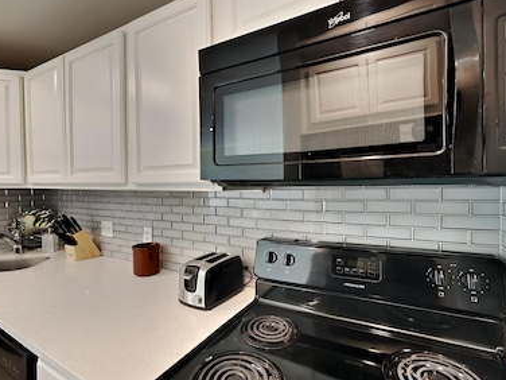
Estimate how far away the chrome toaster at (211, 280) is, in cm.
117.1
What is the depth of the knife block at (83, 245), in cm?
193.2
